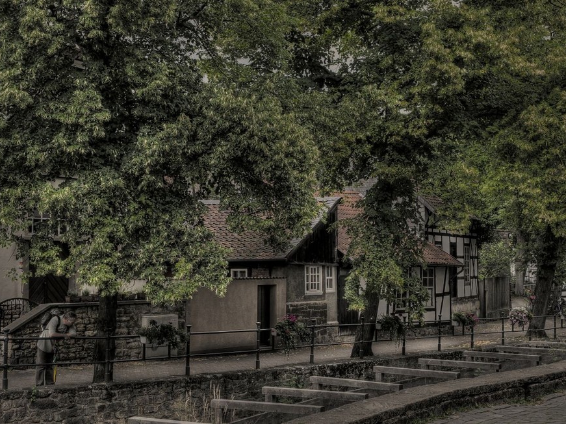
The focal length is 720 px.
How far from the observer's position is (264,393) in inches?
503

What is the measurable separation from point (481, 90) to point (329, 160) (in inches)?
179

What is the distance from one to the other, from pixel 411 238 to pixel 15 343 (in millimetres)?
10405

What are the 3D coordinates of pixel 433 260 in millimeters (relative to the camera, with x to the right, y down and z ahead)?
(6510, 2105, 31173)

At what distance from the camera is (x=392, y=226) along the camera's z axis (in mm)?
19665

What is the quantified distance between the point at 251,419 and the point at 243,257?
1129cm

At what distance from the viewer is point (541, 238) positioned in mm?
26807

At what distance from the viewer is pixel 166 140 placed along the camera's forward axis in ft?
45.1

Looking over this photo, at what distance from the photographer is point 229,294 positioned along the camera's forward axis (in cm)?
2146

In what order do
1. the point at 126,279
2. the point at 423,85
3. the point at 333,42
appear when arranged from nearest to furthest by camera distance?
the point at 126,279 < the point at 423,85 < the point at 333,42

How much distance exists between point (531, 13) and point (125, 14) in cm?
1135

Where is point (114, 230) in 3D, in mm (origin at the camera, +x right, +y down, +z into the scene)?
(-3128, 350, 13429)

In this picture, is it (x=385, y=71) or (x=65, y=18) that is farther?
(x=385, y=71)

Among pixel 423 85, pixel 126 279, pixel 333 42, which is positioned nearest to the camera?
pixel 126 279

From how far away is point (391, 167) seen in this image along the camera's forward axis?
60.6 feet

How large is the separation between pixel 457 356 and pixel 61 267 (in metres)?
11.3

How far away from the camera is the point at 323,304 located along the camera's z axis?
25.2 m

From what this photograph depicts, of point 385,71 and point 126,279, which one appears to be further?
point 385,71

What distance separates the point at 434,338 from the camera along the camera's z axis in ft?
91.2

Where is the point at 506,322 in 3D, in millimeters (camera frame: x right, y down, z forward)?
(11519, 5693, 37193)

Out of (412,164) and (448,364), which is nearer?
(448,364)

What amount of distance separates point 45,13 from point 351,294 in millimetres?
10395

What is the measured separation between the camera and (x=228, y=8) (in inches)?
606
